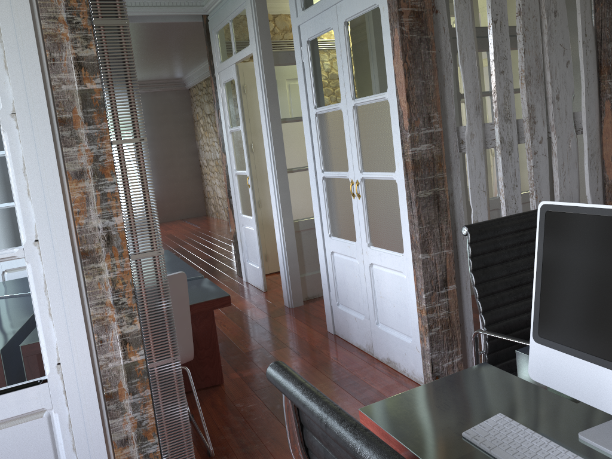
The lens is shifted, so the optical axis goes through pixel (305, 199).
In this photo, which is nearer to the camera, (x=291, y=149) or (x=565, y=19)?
(x=565, y=19)

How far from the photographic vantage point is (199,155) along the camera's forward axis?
11.6 metres

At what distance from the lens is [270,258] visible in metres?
5.79

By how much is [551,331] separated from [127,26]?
1.58 meters

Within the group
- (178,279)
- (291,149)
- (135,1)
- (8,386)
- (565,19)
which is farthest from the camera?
(135,1)

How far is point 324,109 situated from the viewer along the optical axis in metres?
3.44

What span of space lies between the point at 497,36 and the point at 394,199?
97 centimetres

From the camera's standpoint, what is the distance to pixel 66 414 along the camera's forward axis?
1.81 meters

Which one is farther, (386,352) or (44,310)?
(386,352)

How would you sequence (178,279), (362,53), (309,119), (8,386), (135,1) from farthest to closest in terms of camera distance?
(135,1) → (309,119) → (362,53) → (178,279) → (8,386)

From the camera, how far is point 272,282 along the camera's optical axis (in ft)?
17.9

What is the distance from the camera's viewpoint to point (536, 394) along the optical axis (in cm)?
131

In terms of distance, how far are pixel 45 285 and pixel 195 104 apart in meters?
9.84

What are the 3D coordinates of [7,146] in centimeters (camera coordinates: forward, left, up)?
(170, 96, 17)

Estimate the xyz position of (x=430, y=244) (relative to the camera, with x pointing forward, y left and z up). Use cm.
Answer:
(229, -54, -19)

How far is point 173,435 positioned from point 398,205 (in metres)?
1.60

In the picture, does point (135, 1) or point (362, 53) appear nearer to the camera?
point (362, 53)

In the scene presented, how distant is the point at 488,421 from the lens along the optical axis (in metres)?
1.19

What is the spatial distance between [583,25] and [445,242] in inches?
54.4

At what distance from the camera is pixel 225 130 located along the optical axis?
213 inches

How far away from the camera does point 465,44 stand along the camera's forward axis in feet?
7.79

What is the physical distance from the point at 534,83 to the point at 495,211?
2.15 meters

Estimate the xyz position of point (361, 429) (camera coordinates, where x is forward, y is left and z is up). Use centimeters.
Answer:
(72, -8, -31)
